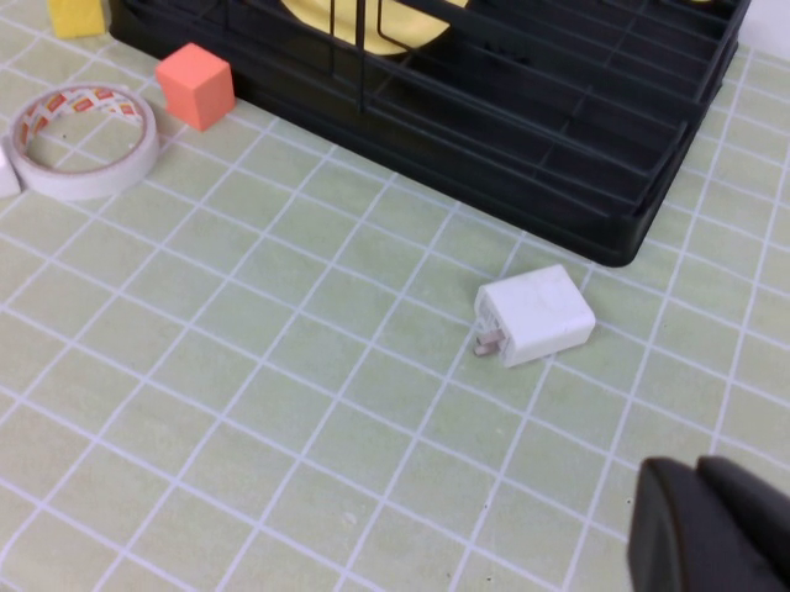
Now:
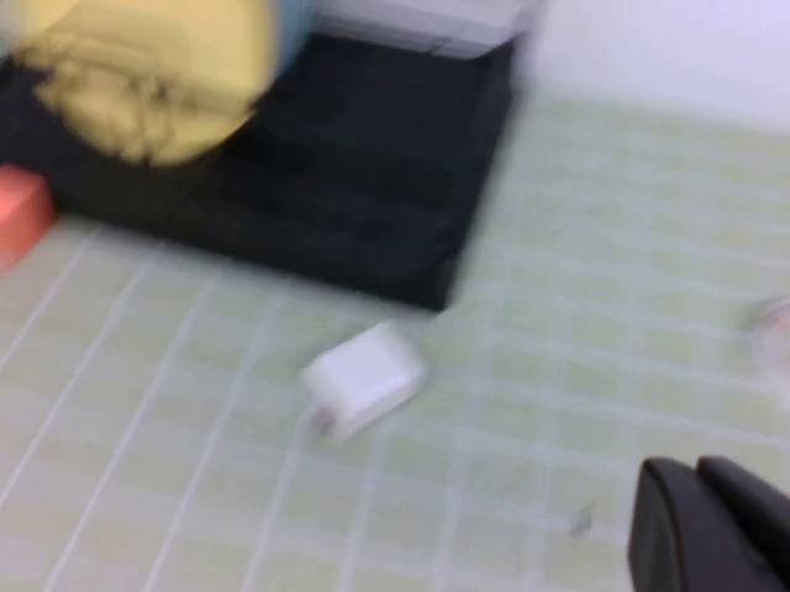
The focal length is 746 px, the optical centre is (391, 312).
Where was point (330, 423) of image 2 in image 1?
[491, 351]
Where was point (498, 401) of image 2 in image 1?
[666, 371]
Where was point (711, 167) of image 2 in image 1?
out of view
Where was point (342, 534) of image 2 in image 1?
[484, 468]
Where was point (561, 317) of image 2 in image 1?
[749, 298]
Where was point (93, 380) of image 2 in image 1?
[262, 260]
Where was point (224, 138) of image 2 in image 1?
[428, 40]
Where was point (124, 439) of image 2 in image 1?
[284, 324]
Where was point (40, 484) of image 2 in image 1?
[201, 349]
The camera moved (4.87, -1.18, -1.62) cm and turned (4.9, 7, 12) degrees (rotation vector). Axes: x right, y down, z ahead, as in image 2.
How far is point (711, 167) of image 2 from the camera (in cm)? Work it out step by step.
Same point in image 1: out of view, so can't triangulate
Depth by eye ~ 66.5 cm
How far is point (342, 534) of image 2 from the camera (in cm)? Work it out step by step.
Same point in image 1: (484, 468)
Lens distortion: small
Without the rotation = (484, 468) rotated by (-4.9, -7, -12) degrees = (431, 520)
Parallax in x = 431 - 342 = 89 px
Pixels from centre = 431 - 391 = 40 px
Depth = (focal length * move right - pixels from centre * move ahead) / parallax = (746 * 4.87 - 40 * (-1.62)) / 89 = (3633.02 - (-64.8)) / 89 = 3697.82 / 89 = 41.5 cm
